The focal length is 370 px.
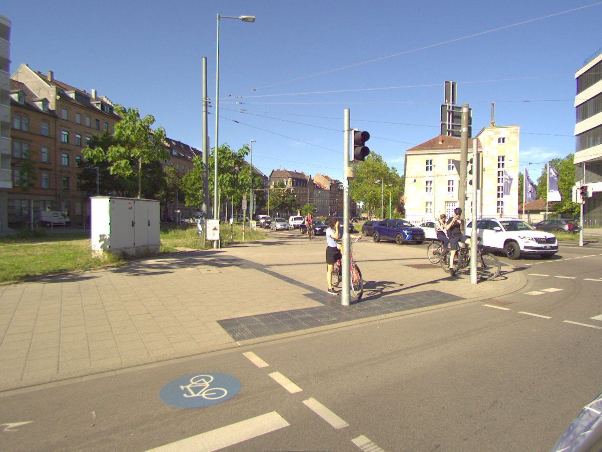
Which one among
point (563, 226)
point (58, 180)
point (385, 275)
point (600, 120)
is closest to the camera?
point (385, 275)

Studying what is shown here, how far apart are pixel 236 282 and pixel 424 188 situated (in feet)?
201

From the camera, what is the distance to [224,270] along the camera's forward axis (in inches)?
385

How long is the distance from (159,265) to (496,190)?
61.7m

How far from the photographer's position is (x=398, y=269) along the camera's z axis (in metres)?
10.9

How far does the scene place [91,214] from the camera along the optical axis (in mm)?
10984

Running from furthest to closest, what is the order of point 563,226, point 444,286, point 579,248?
point 563,226 > point 579,248 > point 444,286

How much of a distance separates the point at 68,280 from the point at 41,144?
56.7 meters

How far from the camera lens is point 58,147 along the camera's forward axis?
55.6 meters

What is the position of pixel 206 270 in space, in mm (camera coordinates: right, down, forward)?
(-2500, 1125, 9898)

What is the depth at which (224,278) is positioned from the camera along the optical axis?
8701mm

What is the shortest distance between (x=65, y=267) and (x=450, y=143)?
65272 millimetres

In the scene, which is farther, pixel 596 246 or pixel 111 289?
pixel 596 246

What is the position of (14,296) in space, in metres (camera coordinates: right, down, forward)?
(-4.97, 1.17, 6.42)

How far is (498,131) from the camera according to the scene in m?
60.1

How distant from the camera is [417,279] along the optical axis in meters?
9.42

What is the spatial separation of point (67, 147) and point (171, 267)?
58.9m

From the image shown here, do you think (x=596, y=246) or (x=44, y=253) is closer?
(x=44, y=253)

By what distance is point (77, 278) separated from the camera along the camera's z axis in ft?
26.8

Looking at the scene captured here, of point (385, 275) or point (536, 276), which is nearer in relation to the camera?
point (385, 275)

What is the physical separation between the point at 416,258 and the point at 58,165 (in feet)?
194

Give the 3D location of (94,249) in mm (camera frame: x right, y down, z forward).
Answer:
(-6167, 676, 11066)

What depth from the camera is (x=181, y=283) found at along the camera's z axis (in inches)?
317
